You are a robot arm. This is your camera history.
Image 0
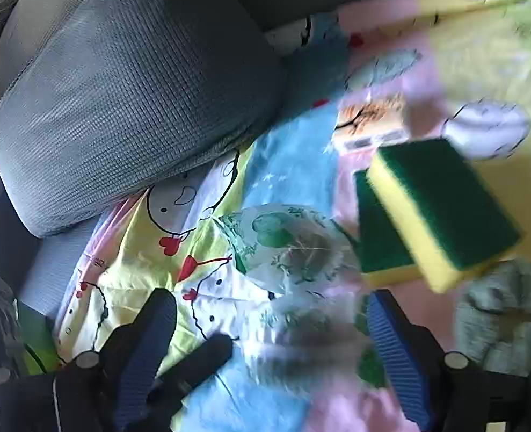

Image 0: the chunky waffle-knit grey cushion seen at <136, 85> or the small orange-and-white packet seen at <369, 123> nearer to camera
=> small orange-and-white packet
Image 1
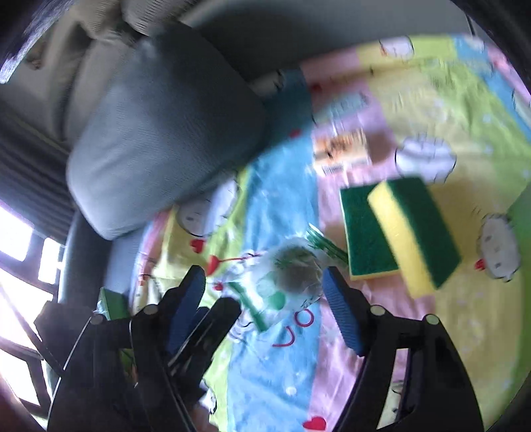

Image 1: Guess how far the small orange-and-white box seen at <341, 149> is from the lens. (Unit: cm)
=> 21.7
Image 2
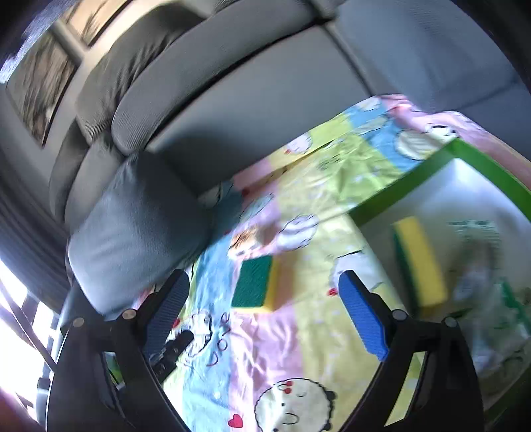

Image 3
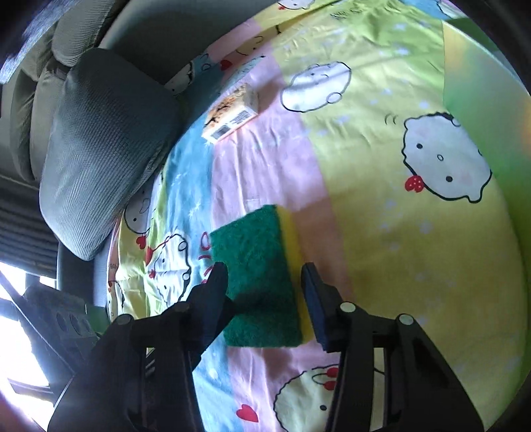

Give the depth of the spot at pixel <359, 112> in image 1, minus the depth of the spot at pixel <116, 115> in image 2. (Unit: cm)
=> -18.9
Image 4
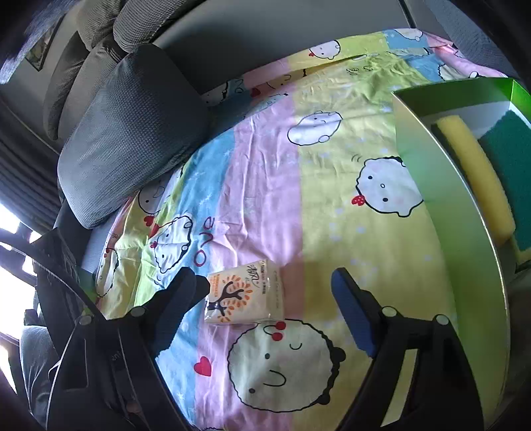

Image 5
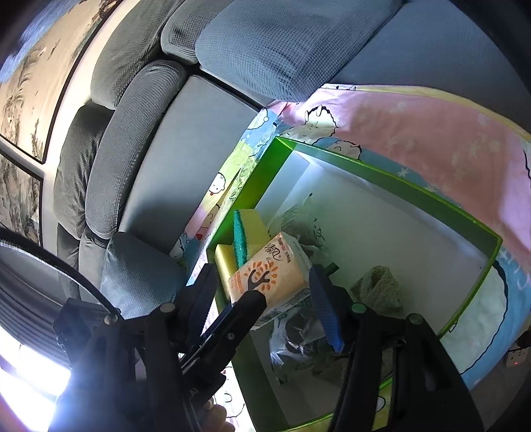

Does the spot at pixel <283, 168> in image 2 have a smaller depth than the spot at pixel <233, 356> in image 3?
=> Nope
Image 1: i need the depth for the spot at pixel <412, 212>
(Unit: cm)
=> 11.2
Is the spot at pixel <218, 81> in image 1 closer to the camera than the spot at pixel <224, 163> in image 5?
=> Yep
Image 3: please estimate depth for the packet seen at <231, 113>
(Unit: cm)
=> 19.4
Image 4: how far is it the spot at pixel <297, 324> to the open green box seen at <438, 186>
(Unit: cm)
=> 14.3
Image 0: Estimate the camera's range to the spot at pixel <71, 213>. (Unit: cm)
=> 51.1
